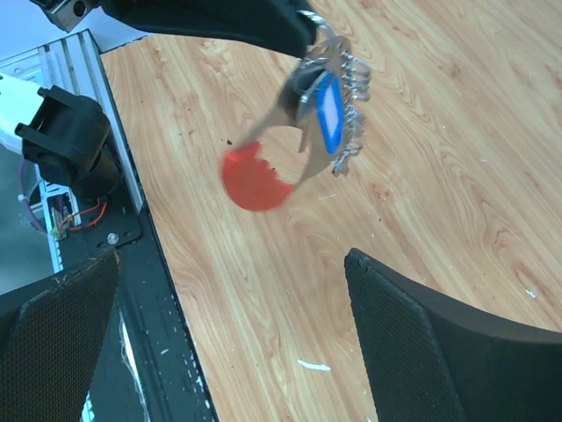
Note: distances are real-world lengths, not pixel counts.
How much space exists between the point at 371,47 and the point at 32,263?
55.7cm

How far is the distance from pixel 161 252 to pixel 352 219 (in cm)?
23.5

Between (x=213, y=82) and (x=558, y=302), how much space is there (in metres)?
0.50

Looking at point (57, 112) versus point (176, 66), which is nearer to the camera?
point (57, 112)

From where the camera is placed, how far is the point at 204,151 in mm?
506

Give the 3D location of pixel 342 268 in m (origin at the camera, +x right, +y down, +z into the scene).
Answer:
(0.068, 0.065, 0.438)

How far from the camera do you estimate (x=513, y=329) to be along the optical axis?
0.08 metres

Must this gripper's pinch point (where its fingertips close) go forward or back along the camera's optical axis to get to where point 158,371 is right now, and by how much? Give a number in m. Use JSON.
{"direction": "forward", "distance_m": 0.246}

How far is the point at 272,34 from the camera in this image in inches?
5.47

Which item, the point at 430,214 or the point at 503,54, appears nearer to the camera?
the point at 430,214

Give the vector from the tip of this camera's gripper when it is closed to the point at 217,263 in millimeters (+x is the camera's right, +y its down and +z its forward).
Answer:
(-56, 43, 294)

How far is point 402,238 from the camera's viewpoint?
451 millimetres

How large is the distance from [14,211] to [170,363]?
0.30m

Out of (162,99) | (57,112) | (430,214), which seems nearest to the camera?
(57,112)

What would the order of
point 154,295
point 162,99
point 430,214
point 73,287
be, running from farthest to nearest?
point 162,99 > point 430,214 > point 154,295 > point 73,287

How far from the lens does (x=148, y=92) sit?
21.72 inches

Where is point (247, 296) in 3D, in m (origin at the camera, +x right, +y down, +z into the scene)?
(-0.039, 0.097, 0.426)

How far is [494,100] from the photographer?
0.53 m

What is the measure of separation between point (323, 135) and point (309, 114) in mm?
13

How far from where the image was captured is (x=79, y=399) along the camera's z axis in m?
0.11

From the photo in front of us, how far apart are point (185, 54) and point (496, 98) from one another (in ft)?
1.48

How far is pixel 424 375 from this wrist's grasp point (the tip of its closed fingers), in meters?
0.08

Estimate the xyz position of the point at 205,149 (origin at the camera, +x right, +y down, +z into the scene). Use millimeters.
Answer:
(-104, -83, 508)

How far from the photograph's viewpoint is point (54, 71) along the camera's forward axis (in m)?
0.57

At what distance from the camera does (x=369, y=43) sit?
1.894ft

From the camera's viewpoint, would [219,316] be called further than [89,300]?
Yes

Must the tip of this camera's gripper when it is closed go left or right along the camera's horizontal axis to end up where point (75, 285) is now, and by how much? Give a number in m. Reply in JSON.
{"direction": "left", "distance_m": 0.041}
